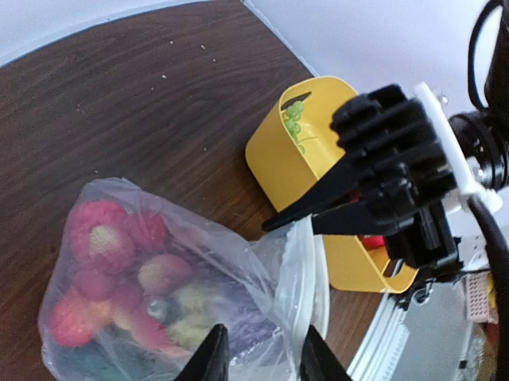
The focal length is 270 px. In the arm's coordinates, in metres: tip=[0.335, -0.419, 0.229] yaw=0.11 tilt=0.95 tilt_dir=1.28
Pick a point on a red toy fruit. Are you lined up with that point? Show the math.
Red toy fruit: pixel (94, 285)
Spot straight below the gripper: (170, 315)
Error right in the picture ~ -0.083 m
Error up in the picture ~ 0.019 m
Picture right, in the arm's axes = (cos(yaw), sin(yaw)) = (cos(0.11), sin(0.11)) = (0.994, 0.110)
Picture up, in the arm's axes = (-sin(yaw), cos(yaw)) = (-0.110, 0.994)
Move = error right * picture right + error up * picture up = -0.083 * (0.994, 0.110) + 0.019 * (-0.110, 0.994) = (-0.085, 0.010) m
Goal = tip + move = (0.335, -0.419) + (-0.085, 0.010) = (0.250, -0.409) m
Distance to move = sqrt((-0.085)**2 + 0.010**2) = 0.086 m
Lined up (within 0.02 m)? 0.086 >= 0.02, so no
